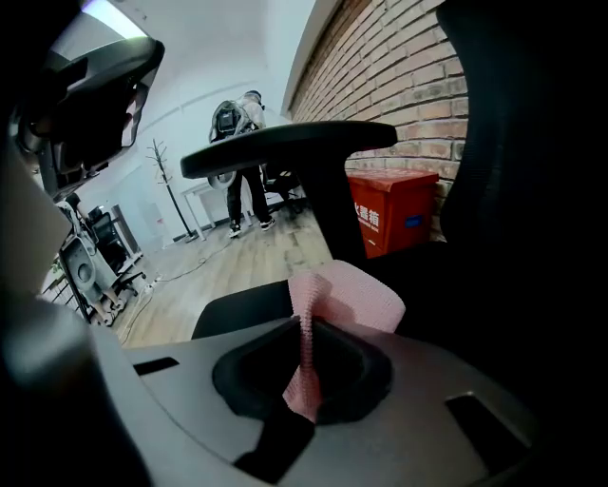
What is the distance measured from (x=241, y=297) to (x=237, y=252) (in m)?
1.317

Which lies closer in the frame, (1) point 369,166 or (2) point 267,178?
(1) point 369,166

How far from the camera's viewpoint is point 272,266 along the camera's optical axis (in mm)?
1046

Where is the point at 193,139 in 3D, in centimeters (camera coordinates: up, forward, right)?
(167.5, 160.4, -176.3)

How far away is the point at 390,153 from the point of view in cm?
47.5

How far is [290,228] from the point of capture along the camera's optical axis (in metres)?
1.604

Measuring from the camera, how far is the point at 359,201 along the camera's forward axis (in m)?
0.485

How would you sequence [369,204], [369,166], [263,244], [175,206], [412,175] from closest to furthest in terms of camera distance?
[412,175], [369,204], [369,166], [263,244], [175,206]

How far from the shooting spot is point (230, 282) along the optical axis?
0.964m

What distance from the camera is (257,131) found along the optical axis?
0.106 m

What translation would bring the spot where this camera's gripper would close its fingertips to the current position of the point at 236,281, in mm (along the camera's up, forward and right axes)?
(-203, 866, -498)

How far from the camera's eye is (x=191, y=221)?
2.147 metres

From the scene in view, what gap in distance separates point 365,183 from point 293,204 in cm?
193.6

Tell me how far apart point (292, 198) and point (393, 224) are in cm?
216.1

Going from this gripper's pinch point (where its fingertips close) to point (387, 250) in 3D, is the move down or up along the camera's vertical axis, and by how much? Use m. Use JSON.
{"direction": "up", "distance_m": 0.038}

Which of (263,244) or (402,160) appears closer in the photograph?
(402,160)

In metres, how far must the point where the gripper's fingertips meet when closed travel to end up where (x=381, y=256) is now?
0.157

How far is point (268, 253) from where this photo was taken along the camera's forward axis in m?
1.224

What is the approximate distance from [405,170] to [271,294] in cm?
54.7

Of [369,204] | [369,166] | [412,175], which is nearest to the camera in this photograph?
[412,175]

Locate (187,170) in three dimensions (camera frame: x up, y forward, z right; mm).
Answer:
(73, 107, -114)

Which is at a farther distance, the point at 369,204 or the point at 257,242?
the point at 257,242

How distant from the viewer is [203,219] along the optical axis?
2232 millimetres

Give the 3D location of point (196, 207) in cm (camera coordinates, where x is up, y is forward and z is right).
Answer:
(66.0, 210.2, -189.6)

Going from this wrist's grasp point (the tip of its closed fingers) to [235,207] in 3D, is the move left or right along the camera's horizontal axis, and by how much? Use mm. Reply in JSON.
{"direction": "left", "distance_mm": 861}

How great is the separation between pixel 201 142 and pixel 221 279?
2215 mm

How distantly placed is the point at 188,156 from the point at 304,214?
6.090 ft
